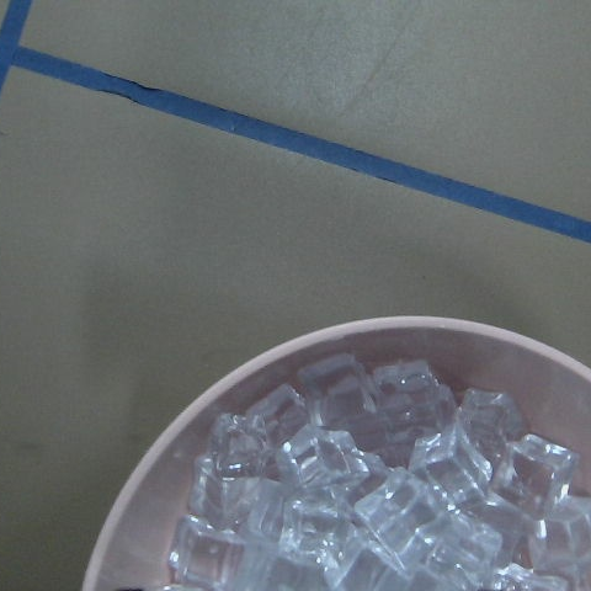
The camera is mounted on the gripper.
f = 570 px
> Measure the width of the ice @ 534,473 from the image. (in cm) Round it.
3 centimeters.
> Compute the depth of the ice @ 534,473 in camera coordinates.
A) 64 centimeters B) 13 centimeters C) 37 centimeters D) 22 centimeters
D
